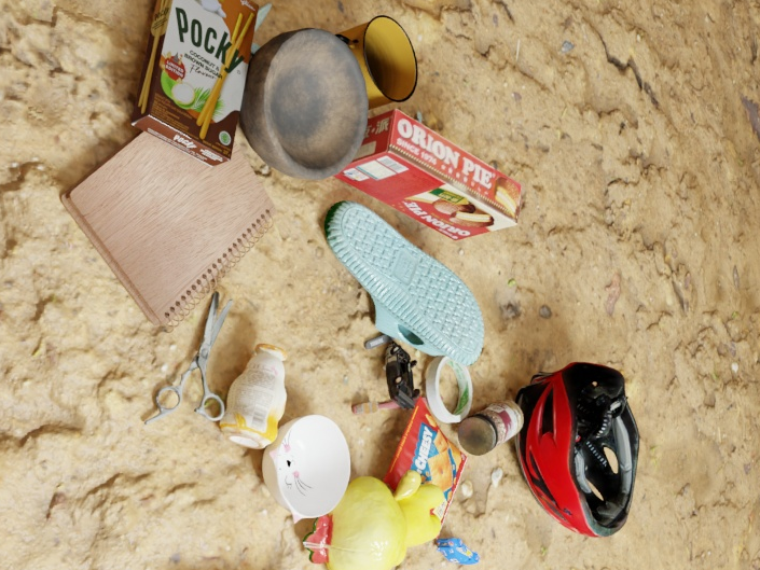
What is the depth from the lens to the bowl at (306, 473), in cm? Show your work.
Edges: (308, 414), (308, 519)
Real span across the line of sight ≈ 11.7 cm
Span in pixels = 519 − 414 = 105 px
Focal length ≈ 990 px
Distance = focal length × real span / span in pixels = 990 × 11.7 / 105 = 110.3 cm
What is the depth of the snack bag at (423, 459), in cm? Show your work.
Edges: (423, 396), (387, 484)
Real span across the line of sight ≈ 12.5 cm
Span in pixels = √((423 − 387)² + (484 − 396)²) = 95 px
Distance = focal length × real span / span in pixels = 990 × 12.5 / 95 = 130.3 cm
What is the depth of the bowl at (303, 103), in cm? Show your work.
Edges: (310, 27), (309, 179)
Real span across the line of sight ≈ 17.0 cm
Span in pixels = √((310 − 309)² + (179 − 27)²) = 152 px
Distance = focal length × real span / span in pixels = 990 × 17.0 / 152 = 110.7 cm
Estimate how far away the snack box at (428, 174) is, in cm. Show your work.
Edges: (363, 137), (516, 223)
Real span across the line of sight ≈ 22.2 cm
Span in pixels = √((516 − 363)² + (223 − 137)²) = 176 px
Distance = focal length × real span / span in pixels = 990 × 22.2 / 176 = 124.9 cm
